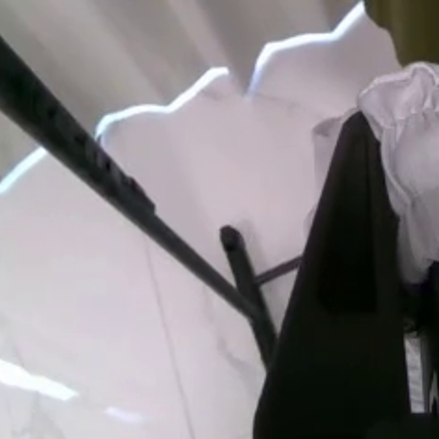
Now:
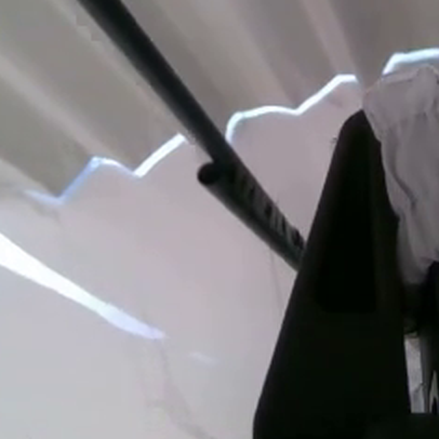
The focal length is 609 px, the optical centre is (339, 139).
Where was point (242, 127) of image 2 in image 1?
[114, 130]
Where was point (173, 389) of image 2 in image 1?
[43, 416]
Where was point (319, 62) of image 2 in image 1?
[186, 53]
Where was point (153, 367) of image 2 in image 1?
[20, 396]
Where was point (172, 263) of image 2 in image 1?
[39, 280]
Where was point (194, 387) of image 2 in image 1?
[67, 411]
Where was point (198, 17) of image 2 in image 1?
[45, 7]
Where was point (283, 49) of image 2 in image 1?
[145, 40]
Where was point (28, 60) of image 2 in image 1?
out of view
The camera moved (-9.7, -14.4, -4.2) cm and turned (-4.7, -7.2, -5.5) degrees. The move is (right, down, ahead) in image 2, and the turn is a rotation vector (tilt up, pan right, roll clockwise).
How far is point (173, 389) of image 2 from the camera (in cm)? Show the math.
Same point in image 1: (43, 416)
Lens distortion: small
With the camera's turn undone = (43, 416) rotated by (4.7, 7.2, 5.5) degrees = (119, 322)
Parallax in y = 322 − 389 = -67 px
Pixels from centre = 322 − 139 = 183 px
Depth = (focal length × move down − pixels from centre × move ahead) / parallax = (609 × (-14.4) − 183 × (-4.2)) / (-67) = (-8769.6 − (-768.6)) / (-67) = -8001 / (-67) = 119.4 cm
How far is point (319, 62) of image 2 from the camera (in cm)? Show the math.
Same point in image 1: (186, 53)
Lens distortion: small
With the camera's turn undone = (186, 53) rotated by (4.7, 7.2, 5.5) degrees = (275, -7)
Parallax in y = -7 − 62 = -69 px
Pixels from centre = -7 − 139 = -146 px
Depth = (focal length × move down − pixels from centre × move ahead) / parallax = (609 × (-14.4) − (-146) × (-4.2)) / (-69) = (-8769.6 − 613.2) / (-69) = -9382.8 / (-69) = 136.0 cm
